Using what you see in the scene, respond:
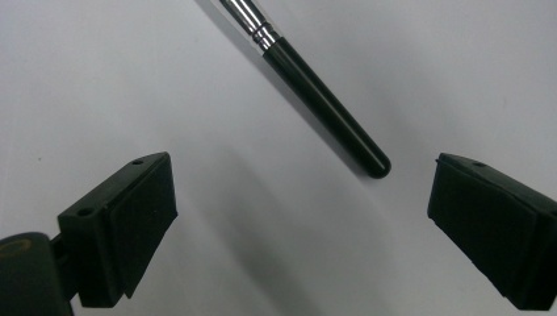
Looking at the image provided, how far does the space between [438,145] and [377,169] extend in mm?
39

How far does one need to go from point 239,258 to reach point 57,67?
0.115m

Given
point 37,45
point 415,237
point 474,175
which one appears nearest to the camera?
point 474,175

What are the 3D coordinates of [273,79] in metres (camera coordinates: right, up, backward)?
(-0.002, 0.035, -0.129)

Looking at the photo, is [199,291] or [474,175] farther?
[199,291]

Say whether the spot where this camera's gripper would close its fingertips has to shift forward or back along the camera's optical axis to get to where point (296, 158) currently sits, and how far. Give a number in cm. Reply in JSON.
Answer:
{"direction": "forward", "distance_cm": 2.0}

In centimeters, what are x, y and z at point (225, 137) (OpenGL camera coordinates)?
(-2.4, 0.9, -12.9)

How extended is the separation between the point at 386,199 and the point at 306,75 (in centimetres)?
7.1

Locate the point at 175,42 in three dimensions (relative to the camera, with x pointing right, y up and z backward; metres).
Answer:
(-0.045, 0.050, -0.124)

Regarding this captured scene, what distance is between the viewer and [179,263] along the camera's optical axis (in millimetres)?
131

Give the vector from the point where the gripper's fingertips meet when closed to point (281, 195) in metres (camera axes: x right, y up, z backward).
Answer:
(-0.007, -0.011, -0.021)

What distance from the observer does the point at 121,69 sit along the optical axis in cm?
12.2

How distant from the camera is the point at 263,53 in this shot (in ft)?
0.388

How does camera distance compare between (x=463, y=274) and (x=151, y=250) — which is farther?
(x=463, y=274)

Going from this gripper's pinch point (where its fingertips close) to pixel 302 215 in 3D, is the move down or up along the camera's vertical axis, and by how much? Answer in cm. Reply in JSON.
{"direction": "down", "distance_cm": 2.1}

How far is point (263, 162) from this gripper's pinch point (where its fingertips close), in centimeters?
2.5

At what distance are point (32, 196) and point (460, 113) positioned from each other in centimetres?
20.0

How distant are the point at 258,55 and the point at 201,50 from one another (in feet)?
0.081

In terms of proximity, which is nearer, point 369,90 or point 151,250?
point 151,250

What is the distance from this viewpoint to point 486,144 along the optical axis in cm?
14.2

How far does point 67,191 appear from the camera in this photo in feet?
0.405

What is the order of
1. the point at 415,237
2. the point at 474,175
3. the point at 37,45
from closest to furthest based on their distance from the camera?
the point at 474,175
the point at 37,45
the point at 415,237

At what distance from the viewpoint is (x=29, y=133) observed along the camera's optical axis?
0.121 metres

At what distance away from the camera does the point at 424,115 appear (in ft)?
0.451

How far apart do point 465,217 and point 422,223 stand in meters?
0.068

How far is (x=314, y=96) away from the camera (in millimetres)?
119

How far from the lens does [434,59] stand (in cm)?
13.6
